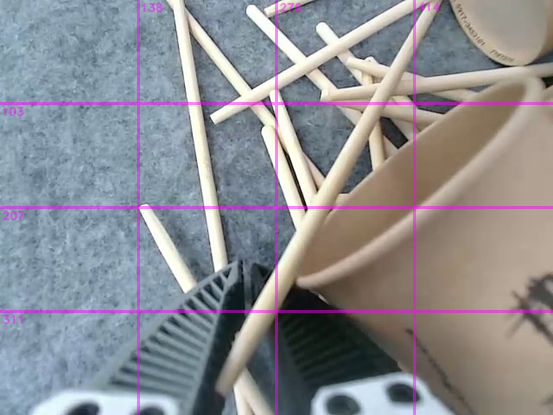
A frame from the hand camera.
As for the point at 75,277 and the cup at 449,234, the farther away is the point at 75,277.
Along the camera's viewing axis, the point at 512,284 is 7.2 centimeters out.
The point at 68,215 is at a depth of 16.4 centimeters.
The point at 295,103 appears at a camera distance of 17.2 centimeters.
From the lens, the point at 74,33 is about 18.8 centimeters away.
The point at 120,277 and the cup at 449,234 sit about 12.8 centimeters from each other.
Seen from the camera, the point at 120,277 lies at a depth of 15.6 centimeters.
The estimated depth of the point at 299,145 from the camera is 16.0 centimeters.
